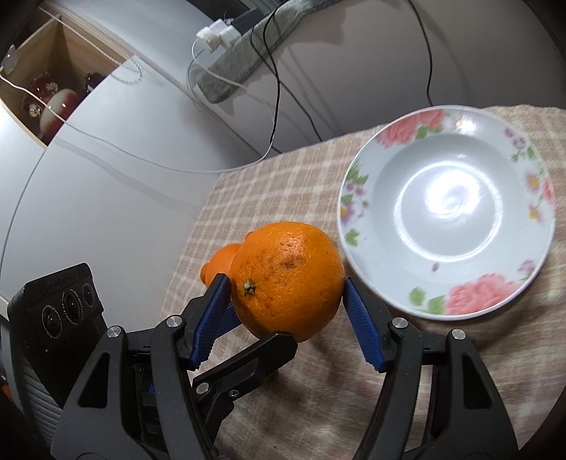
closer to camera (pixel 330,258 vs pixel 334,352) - Pixel 330,258.
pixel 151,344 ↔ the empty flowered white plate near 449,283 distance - 15.4 cm.
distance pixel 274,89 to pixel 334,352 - 44.5 cm.
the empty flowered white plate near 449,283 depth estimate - 10.1 cm.
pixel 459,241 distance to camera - 11.6 cm.
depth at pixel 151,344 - 5.7 cm.
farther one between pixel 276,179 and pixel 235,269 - Pixel 276,179.
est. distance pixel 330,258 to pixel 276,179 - 22.4 cm.
